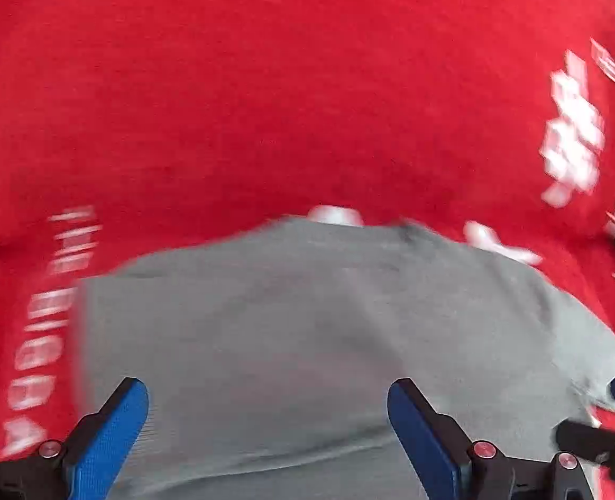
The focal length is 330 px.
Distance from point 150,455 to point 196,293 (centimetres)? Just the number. 12.8
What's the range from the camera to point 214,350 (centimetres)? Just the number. 21.7
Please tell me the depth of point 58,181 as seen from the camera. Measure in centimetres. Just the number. 27.2
